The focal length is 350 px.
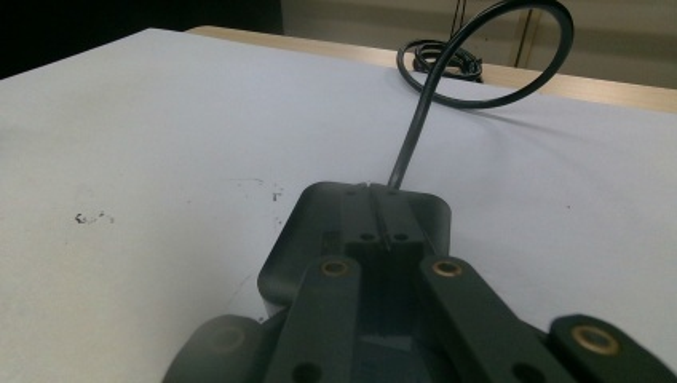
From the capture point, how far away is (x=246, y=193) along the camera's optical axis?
235mm

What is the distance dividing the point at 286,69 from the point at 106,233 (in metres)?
0.259

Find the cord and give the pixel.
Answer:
(411, 144)

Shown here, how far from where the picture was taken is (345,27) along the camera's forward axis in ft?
4.896

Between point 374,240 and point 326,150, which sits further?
point 326,150

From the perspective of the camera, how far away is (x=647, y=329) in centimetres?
14.9

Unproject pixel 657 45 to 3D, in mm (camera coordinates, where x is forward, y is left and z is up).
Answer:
(1058, -976, 446)

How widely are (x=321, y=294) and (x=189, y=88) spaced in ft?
1.221

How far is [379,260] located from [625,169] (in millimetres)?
235

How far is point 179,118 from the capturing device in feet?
1.060

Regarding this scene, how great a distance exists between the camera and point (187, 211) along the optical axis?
22.6 centimetres

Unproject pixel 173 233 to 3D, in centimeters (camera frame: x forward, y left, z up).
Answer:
(21.1, 10.1, -2.6)

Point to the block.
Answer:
[360, 232]

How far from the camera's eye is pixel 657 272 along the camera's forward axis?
169mm

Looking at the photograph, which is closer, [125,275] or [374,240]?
[374,240]

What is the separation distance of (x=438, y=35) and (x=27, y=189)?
1.366 m

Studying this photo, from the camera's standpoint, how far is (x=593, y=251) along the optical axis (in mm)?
181

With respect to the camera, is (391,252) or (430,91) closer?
(391,252)

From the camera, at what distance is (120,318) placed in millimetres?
170
